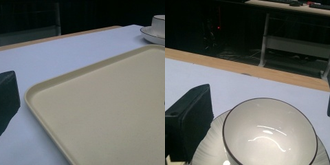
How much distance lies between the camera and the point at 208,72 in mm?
416

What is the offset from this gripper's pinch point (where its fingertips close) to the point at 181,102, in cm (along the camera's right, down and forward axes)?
(-4.8, 0.3, -3.7)

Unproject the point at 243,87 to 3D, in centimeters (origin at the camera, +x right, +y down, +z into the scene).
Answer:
(-0.9, 1.1, 37.3)

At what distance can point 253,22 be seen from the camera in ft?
5.68

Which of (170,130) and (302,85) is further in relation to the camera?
(302,85)

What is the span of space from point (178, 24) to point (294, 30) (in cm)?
120.9

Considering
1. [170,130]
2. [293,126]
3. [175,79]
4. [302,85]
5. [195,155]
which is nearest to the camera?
[170,130]

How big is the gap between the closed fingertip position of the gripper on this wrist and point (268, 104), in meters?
0.12

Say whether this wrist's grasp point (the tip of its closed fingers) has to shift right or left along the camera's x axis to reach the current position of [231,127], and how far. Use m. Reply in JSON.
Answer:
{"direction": "left", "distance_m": 0.036}

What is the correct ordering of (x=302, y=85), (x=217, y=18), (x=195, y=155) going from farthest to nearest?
(x=217, y=18) > (x=302, y=85) > (x=195, y=155)

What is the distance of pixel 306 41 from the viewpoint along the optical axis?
1.58m

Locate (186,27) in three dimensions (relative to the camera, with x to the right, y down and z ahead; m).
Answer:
(-0.592, -0.535, 1.492)

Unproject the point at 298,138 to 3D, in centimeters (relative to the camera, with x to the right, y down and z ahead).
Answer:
(7.5, 8.2, 21.4)

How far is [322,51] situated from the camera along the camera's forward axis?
1574 mm

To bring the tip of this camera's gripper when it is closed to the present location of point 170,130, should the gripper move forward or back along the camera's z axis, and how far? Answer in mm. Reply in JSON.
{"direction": "back", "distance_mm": 47}

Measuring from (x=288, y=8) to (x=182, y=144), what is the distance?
1.17 meters

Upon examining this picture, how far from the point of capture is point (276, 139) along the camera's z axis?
0.765 feet

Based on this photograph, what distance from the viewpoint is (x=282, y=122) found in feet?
0.78

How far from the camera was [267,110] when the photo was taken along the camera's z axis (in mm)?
236

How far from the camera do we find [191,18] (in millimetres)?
1456

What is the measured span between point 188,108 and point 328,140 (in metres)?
0.27

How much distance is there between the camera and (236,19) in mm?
1707

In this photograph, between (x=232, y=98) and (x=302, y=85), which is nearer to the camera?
(x=232, y=98)

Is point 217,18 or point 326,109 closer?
point 326,109

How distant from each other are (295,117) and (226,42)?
79.47 inches

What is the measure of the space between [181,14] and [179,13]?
0.049 feet

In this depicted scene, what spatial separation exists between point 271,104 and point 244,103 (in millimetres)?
44
